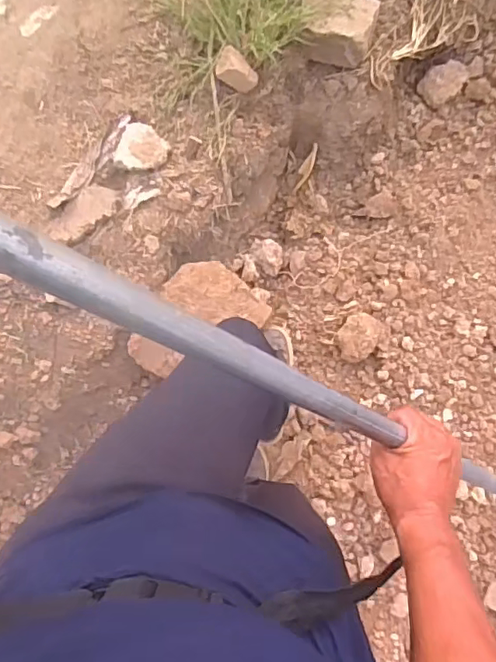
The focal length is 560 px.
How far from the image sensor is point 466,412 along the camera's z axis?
1.256 metres

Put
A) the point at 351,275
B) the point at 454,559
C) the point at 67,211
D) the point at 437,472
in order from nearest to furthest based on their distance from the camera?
the point at 454,559, the point at 437,472, the point at 67,211, the point at 351,275

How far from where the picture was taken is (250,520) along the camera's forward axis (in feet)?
1.659

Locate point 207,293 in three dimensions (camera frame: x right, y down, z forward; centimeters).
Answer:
(-8.8, -8.2, 121.4)

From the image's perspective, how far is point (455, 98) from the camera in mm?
1410

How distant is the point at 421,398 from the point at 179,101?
885mm

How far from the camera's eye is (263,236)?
1.408m

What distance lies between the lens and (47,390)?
125.4cm

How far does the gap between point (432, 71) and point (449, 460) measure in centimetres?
119.6

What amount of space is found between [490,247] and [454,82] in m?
0.428

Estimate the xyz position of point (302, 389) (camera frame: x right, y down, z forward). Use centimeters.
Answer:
(3.9, 4.2, 39.8)

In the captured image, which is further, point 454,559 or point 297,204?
point 297,204

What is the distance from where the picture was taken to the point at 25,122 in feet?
4.340

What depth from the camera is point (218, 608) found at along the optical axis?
0.351m

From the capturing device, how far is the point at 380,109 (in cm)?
131.7

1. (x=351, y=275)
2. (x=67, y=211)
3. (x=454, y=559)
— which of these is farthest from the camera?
(x=351, y=275)

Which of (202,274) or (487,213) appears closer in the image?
(202,274)

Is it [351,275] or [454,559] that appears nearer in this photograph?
[454,559]

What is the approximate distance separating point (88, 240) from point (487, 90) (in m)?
1.056

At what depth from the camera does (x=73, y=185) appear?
124.4cm

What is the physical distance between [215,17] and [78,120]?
0.396 metres

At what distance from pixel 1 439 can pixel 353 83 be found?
1.151 meters

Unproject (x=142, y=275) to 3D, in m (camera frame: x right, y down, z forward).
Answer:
(-0.236, -0.124, 1.242)
